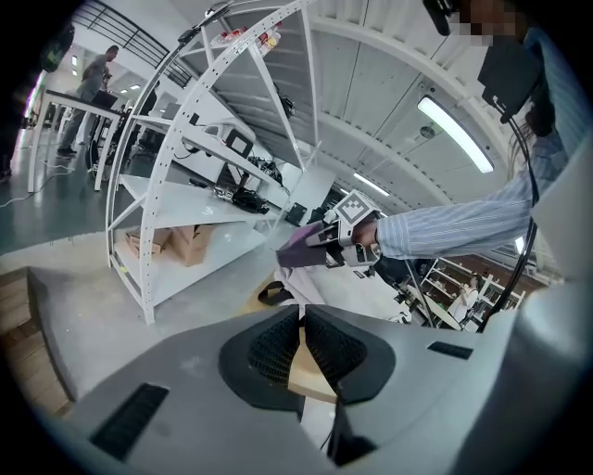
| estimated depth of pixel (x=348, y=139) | 288.9 centimeters |
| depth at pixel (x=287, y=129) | 94.1 centimeters |
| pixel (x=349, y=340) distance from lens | 5.9 centimeters |
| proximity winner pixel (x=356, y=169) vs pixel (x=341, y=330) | pixel (x=341, y=330) |
